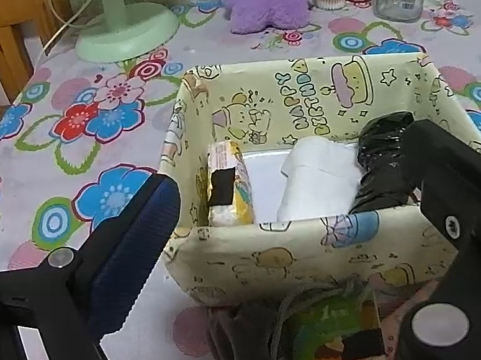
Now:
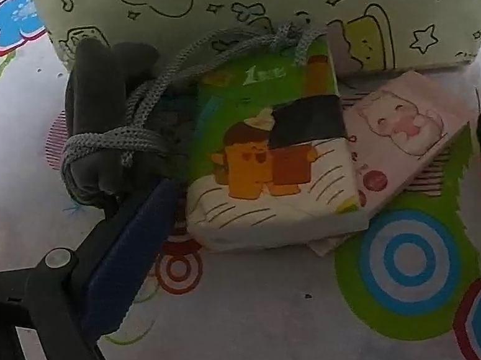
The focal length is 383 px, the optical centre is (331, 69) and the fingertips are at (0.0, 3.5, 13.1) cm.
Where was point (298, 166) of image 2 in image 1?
out of view
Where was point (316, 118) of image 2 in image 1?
[368, 343]
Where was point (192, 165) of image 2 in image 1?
out of view
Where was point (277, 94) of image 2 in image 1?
[344, 327]
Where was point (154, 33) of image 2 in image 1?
[258, 289]
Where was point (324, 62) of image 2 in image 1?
[371, 306]
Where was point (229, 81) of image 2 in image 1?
[312, 315]
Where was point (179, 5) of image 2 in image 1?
[276, 278]
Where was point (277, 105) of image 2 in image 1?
[345, 335]
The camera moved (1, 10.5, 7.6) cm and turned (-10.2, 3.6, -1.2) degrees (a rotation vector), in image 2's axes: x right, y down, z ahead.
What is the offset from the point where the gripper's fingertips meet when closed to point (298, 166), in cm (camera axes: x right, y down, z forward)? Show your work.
In image 1: out of view, so can't triangulate
Depth ≈ 11.1 cm
Right of the camera = (x - centre x) · depth / focal length = (298 - 331) · 11.1 / 383 = -1.0 cm
Down from the camera = (y - centre y) · depth / focal length = (166 - 69) · 11.1 / 383 = 2.8 cm
From the fingertips = (right, down, depth) - fingertips = (-1.0, 2.8, 11.1) - (0.0, 3.5, 13.1) = (-1.0, -0.7, -2.0) cm
Would closing now pinch that exact spot? maybe
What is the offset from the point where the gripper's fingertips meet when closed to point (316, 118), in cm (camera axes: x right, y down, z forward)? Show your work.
In image 1: (368, 343)
Lens distortion: too large to triangulate
Depth ≈ 12.3 cm
Right of the camera = (x - centre x) · depth / focal length = (316 - 331) · 12.3 / 383 = -0.5 cm
Down from the camera = (y - centre y) · depth / focal length = (118 - 69) · 12.3 / 383 = 1.6 cm
From the fingertips = (right, down, depth) - fingertips = (-0.5, 1.6, 12.3) - (0.0, 3.5, 13.1) = (-0.5, -1.9, -0.8) cm
Would closing now pinch that exact spot? no
